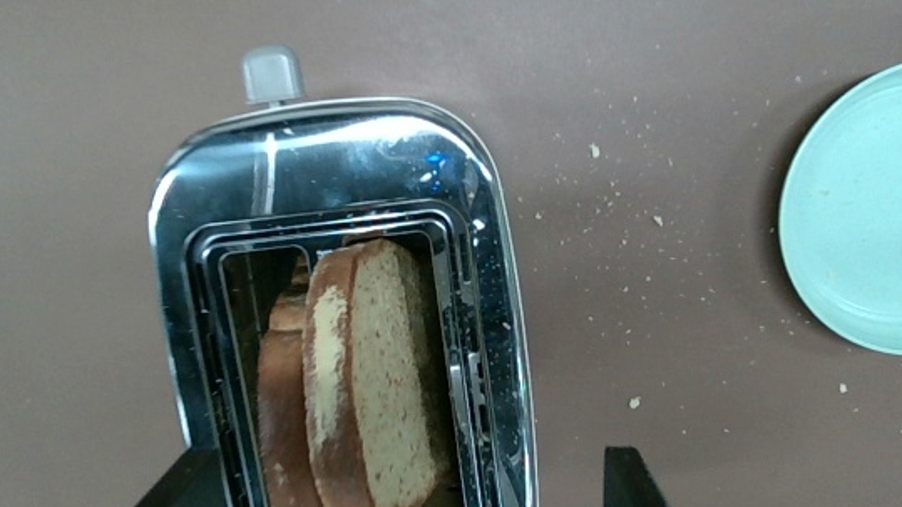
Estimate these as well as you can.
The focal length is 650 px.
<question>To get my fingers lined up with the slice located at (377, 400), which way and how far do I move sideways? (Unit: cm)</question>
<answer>1.8 cm left</answer>
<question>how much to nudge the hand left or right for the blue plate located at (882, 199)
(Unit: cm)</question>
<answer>30.0 cm right</answer>
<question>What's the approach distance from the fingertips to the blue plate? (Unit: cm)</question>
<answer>27.9 cm</answer>
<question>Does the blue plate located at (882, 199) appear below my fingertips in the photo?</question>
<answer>no</answer>
